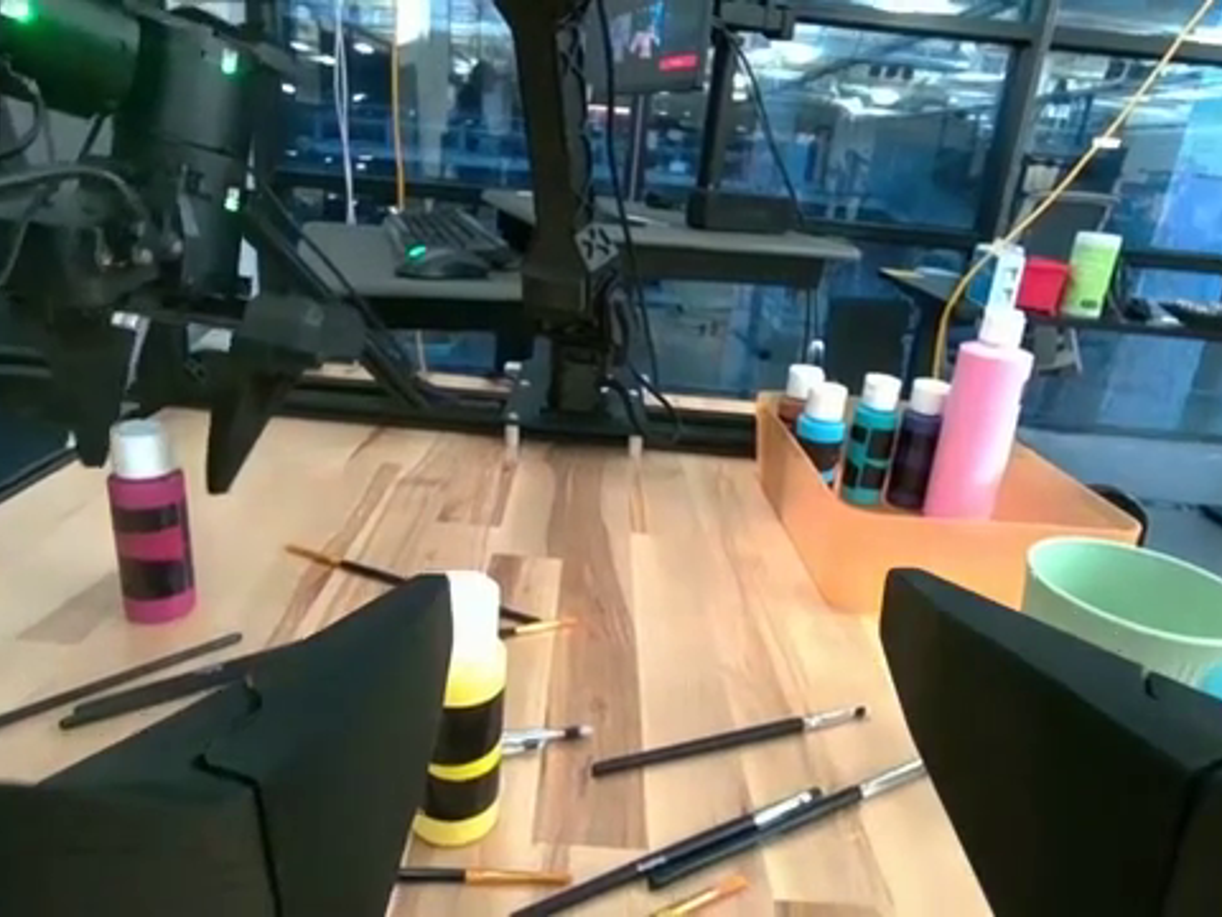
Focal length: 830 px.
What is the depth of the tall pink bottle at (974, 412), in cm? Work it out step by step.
Real span ~ 5.0 cm
Edge pixels: (945, 406), (1016, 423)
Apparent span = sqrt((1016 - 945)**2 + (423 - 406)**2) = 73 px
Distance from the camera = focal length * real span / apparent span = 830 * 5.0 / 73 = 56.8 cm
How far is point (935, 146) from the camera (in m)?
3.441
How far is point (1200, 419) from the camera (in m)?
3.562
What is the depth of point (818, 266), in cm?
123.5
